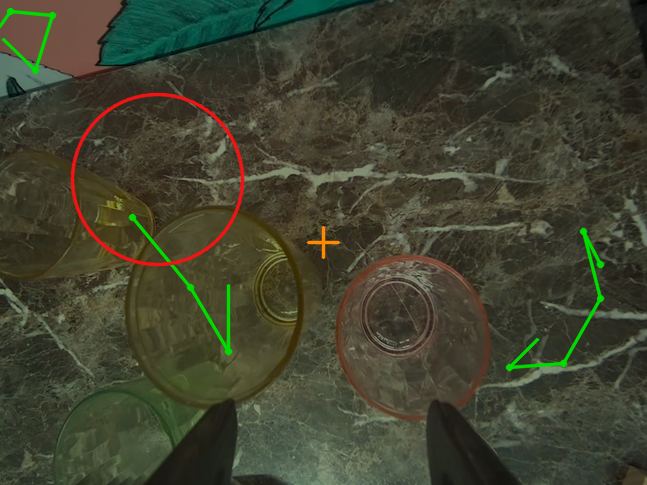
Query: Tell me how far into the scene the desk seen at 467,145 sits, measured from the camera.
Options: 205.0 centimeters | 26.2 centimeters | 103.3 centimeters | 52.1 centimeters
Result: 26.2 centimeters
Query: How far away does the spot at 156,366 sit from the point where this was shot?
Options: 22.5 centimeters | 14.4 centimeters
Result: 14.4 centimeters
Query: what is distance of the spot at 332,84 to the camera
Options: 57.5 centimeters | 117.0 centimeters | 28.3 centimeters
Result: 28.3 centimeters
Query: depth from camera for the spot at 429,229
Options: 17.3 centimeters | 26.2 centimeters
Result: 26.2 centimeters
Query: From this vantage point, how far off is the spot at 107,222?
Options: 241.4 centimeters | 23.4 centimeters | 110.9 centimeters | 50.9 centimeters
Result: 23.4 centimeters
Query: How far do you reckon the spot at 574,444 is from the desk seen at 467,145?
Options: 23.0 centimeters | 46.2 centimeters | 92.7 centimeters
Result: 23.0 centimeters
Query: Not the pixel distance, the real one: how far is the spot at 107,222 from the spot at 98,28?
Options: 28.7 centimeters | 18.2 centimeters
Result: 18.2 centimeters
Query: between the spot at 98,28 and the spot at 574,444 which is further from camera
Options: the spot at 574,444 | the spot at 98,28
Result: the spot at 98,28
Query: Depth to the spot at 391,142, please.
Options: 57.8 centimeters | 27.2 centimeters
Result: 27.2 centimeters
